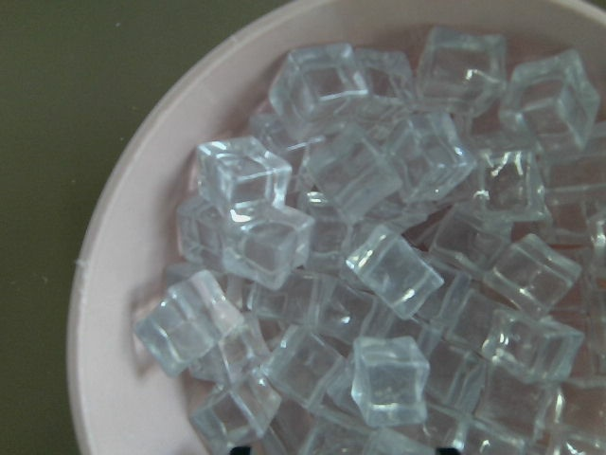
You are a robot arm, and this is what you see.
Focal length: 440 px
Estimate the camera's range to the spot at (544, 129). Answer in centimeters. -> 14.0 centimeters
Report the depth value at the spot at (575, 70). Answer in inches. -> 5.3 inches
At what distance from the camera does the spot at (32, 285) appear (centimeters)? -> 20.3 centimeters
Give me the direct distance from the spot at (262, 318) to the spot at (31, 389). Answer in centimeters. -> 12.5 centimeters
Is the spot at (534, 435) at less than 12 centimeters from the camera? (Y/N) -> N
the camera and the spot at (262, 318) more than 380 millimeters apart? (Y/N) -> N
